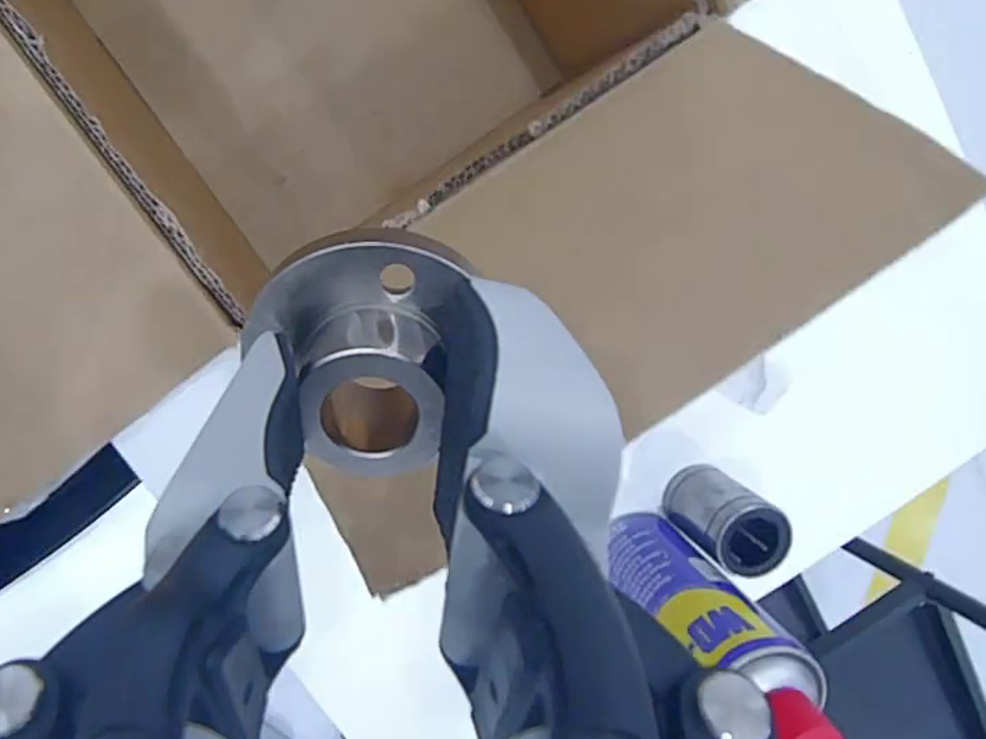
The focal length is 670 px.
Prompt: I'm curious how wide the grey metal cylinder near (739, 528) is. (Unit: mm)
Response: About 48 millimeters, judging by the image.

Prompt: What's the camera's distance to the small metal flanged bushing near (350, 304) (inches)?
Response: Looks like 5.0 inches.

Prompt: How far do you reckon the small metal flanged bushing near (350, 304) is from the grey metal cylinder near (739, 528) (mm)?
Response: I'd say 399 millimeters.

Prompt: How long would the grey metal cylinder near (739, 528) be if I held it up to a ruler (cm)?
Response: That's around 8.6 centimeters.

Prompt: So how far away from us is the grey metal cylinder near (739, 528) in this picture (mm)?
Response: About 424 millimeters from the camera.

